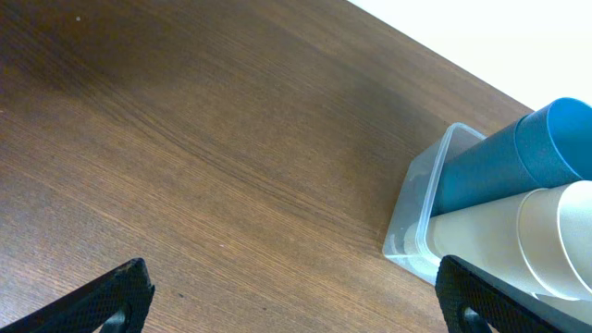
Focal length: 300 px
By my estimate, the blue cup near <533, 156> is 27cm from the camera.
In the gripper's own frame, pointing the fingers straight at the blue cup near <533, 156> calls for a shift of 21cm to the right and 4cm down.
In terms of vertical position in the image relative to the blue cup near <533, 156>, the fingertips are further down.
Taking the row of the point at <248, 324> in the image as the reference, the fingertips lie above it.
